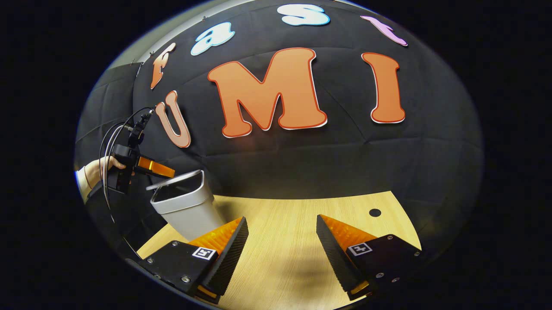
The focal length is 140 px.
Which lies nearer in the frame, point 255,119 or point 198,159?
point 255,119

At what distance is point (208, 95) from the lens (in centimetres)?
46.8

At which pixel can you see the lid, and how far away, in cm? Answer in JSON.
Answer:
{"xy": [174, 180], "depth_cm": 48.4}

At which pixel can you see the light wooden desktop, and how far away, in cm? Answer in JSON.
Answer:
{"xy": [293, 206], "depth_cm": 65.0}

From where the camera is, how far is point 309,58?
13.63 inches

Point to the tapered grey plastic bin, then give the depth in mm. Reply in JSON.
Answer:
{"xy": [187, 209], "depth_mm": 358}

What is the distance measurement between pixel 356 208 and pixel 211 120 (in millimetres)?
804

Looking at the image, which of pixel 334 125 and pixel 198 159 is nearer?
pixel 334 125

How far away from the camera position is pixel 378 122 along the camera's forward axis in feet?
1.384

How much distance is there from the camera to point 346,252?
68mm

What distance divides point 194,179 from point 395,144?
0.893 meters

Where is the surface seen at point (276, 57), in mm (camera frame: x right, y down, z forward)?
(-5, -404, 359)

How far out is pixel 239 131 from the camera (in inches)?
20.87

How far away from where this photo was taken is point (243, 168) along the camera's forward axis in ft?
2.069

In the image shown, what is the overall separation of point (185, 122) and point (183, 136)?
87mm

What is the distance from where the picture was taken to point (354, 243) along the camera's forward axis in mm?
78

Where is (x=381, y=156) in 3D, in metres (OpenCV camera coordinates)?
(0.457, -0.015, 0.489)

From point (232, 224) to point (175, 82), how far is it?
0.774 meters

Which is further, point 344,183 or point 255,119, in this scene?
point 344,183

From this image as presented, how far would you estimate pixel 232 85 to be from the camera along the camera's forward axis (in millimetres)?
427
